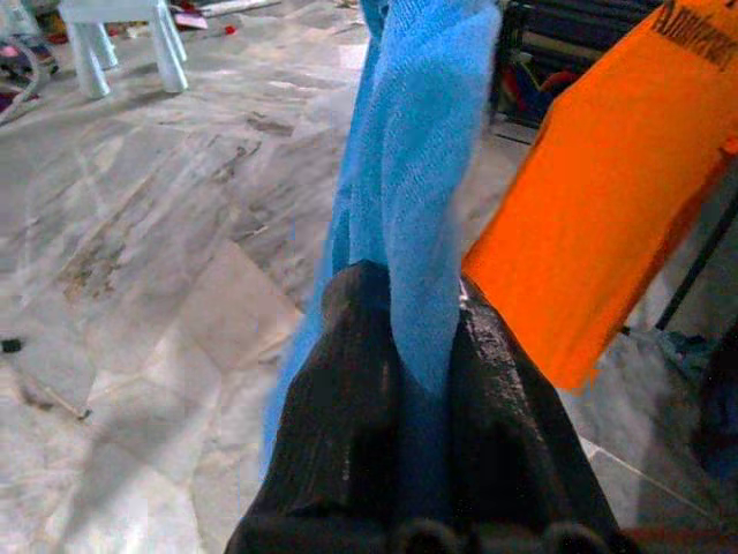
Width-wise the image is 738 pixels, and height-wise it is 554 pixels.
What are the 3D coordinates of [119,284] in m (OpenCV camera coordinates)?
(-0.551, 0.029, 1.034)

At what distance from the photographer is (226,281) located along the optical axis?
106.6 cm

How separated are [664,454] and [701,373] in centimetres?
21.2

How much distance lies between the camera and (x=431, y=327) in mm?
64

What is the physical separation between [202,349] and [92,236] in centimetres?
45.2

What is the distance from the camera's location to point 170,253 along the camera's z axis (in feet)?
3.646

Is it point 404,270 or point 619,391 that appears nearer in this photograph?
point 404,270

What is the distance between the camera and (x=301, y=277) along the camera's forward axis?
1091 millimetres

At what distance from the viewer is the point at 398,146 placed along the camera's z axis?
68 millimetres

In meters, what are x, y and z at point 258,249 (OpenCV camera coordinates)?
(-0.268, -0.052, 1.143)

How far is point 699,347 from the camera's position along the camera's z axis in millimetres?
994

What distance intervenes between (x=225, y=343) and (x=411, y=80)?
951 millimetres

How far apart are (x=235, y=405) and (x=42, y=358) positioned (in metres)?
0.394

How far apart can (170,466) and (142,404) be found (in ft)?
0.438

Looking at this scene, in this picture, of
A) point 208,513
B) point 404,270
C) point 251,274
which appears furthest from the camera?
point 251,274

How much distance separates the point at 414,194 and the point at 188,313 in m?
1.017

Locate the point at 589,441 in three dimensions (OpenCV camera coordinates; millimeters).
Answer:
(409, 315, 865)

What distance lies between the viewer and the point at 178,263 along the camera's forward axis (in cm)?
109.0

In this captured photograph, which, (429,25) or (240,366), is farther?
(240,366)

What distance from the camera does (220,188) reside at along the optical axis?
129.2cm

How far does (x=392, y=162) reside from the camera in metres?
0.068

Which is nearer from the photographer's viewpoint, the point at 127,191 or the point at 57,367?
the point at 57,367

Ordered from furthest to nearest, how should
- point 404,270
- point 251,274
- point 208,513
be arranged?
1. point 251,274
2. point 208,513
3. point 404,270
